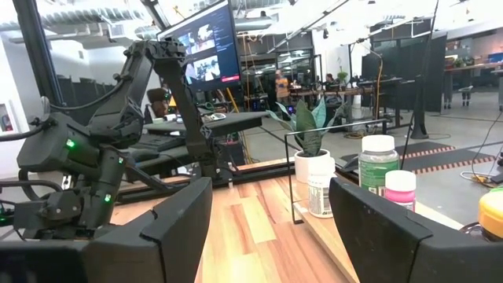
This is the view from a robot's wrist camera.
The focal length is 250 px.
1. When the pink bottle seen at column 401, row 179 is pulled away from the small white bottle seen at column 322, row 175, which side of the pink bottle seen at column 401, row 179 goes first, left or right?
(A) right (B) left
A
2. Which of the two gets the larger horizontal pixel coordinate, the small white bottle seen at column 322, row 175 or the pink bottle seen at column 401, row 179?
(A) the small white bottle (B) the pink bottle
B
